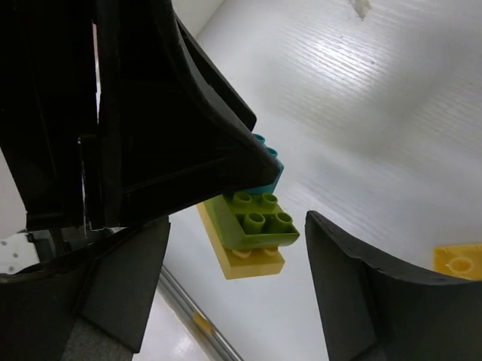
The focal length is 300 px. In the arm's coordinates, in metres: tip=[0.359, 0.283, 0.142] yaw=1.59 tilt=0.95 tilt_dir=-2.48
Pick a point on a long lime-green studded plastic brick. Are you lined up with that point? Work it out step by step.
Long lime-green studded plastic brick: pixel (248, 221)
Going straight down, the gripper lands at: (236, 216)
Gap right in the picture ≈ 0.013 m
Gap up in the picture ≈ 0.001 m
Picture right, in the arm's axes = (cos(yaw), sin(yaw)) = (cos(1.59), sin(1.59)) = (-0.019, 1.000)
Picture up, in the arm's axes = (-sin(yaw), cos(yaw)) = (-1.000, -0.019)
Move = gap right × picture right + gap up × picture up = 0.013 × (-0.019, 1.000) + 0.001 × (-1.000, -0.019) = (-0.001, 0.013) m
New position = tip + move = (0.359, 0.283) + (-0.001, 0.013) = (0.358, 0.296) m
Length of the move = √((-0.001)² + 0.013²) = 0.013 m
Lined up (within 0.02 m)? 0.013 < 0.02, so yes
